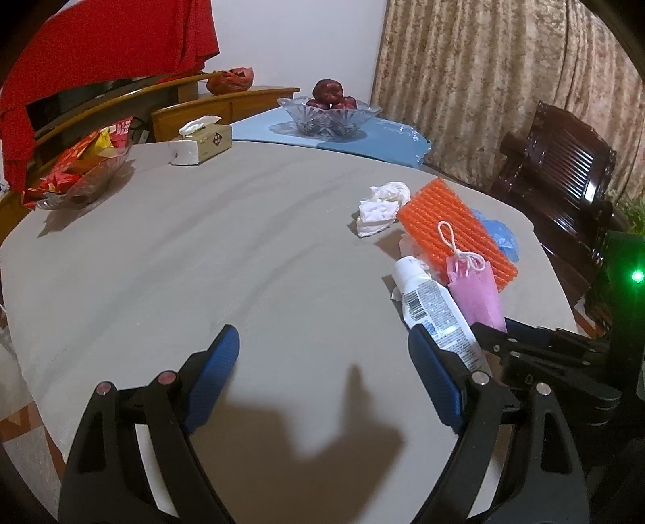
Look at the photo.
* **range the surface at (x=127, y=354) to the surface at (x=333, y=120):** 561 millimetres.
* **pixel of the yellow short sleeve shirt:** Not visible.
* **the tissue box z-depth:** 377 millimetres.
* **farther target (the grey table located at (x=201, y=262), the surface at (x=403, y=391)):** The grey table located at (x=201, y=262).
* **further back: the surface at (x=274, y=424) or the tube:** The tube.
